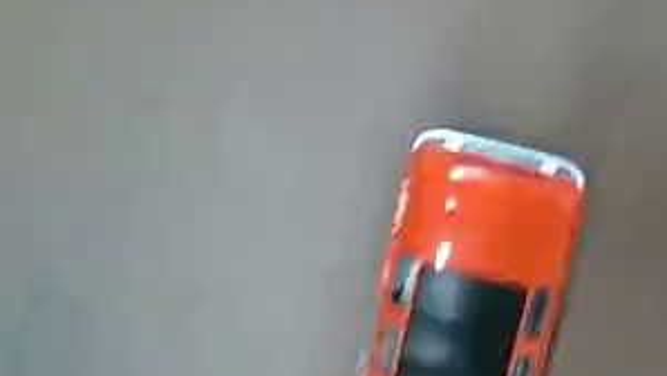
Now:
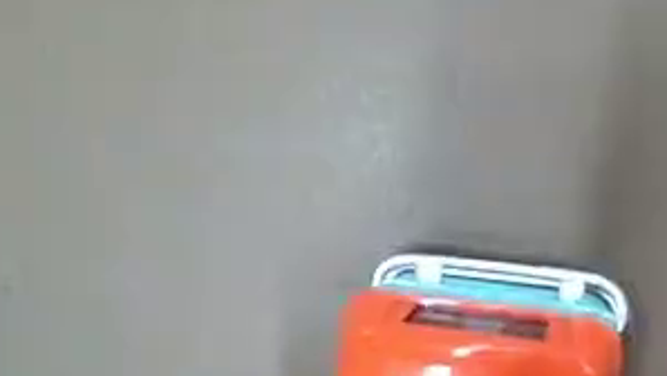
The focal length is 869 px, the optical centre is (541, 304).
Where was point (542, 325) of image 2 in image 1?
[543, 173]
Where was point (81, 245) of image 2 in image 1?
[203, 89]
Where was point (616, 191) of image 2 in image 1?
[588, 106]
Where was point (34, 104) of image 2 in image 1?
out of view
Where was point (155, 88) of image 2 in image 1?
out of view
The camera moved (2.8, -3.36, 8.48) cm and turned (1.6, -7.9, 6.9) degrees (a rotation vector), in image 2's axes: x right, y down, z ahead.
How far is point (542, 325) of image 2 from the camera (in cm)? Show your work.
In image 1: (543, 173)
Lens distortion: small
With the camera's turn undone = (543, 173) rotated by (-1.6, 7.9, -6.9) degrees = (649, 190)
Shift in y = 190 - 325 = -135 px
Pixels from centre = 190 - 304 = -114 px
Depth = (focal length × move down - pixels from centre × move ahead) / shift = (869 × (-3.36) - (-114) × 8.48) / (-135) = (-2919.84 - (-966.72)) / (-135) = -1953.12 / (-135) = 14.5 cm
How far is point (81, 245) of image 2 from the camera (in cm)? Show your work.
In image 1: (203, 89)
Lens distortion: small
With the camera's turn undone = (203, 89) rotated by (-1.6, 7.9, -6.9) degrees = (316, 156)
Shift in x = 316 - 81 = 235 px
Pixels from centre = 316 - 541 = -225 px
Depth = (focal length × move right - pixels from centre × move ahead) / shift = (869 × 2.8 - (-225) × 8.48) / 235 = (2433.2 - (-1908)) / 235 = 4341.2 / 235 = 18.5 cm
